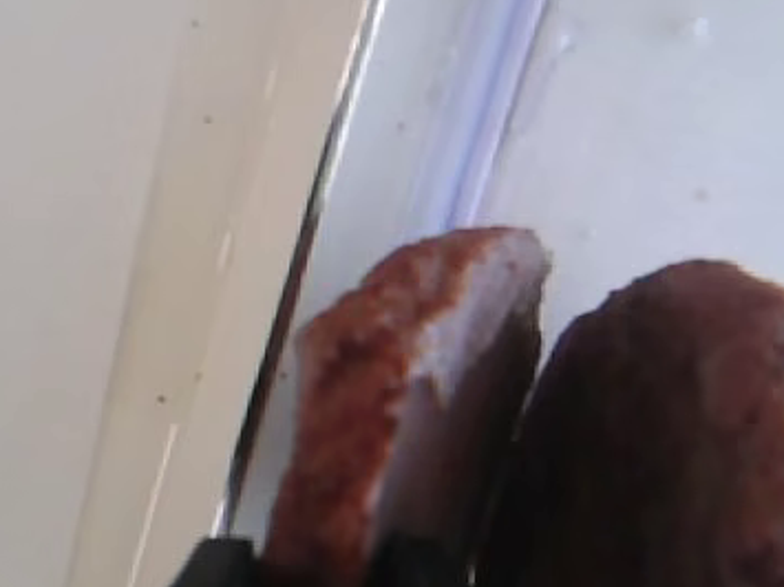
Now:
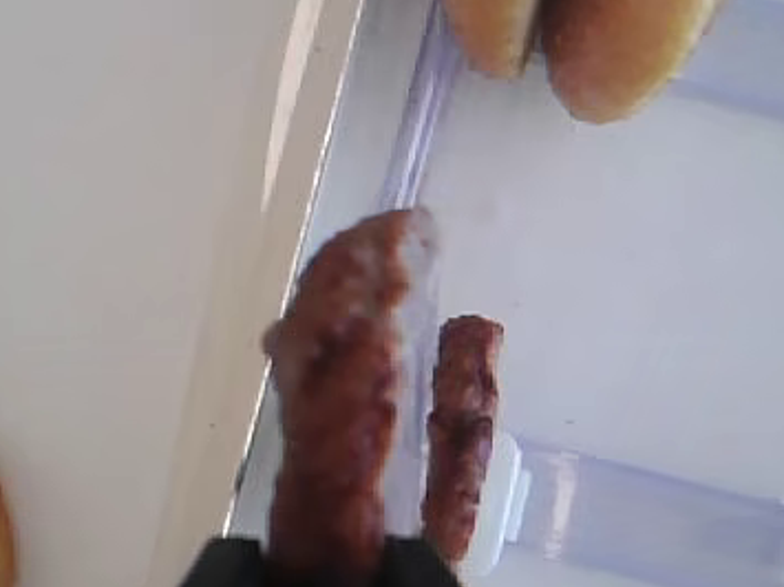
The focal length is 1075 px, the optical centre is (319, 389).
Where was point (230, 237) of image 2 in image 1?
[199, 51]
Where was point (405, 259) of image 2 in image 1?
moved
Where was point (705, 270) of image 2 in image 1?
out of view
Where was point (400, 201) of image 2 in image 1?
out of view
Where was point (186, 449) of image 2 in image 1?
[116, 441]
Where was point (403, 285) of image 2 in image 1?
moved
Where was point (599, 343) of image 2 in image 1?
out of view
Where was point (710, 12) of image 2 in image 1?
out of view
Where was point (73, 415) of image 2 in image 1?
out of view
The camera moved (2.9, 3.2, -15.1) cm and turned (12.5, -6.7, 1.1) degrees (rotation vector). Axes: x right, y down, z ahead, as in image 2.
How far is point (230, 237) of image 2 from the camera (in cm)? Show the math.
Match in image 1: (199, 51)
Lens distortion: small
Without the rotation = (199, 51) rotated by (-12.5, 6.7, -1.1) degrees = (324, 298)
Parallax in x = 324 − 230 = 94 px
Pixels from centre = 324 − 319 = 5 px
Depth = (focal length × move right − pixels from centre × move ahead) / parallax = (1075 × 2.9 − 5 × (-15.1)) / 94 = (3117.5 − (-75.5)) / 94 = 3193 / 94 = 34.0 cm
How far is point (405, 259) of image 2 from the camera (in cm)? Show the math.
Match in image 1: it moved, so can't triangulate
Depth by eye ≈ 12.4 cm
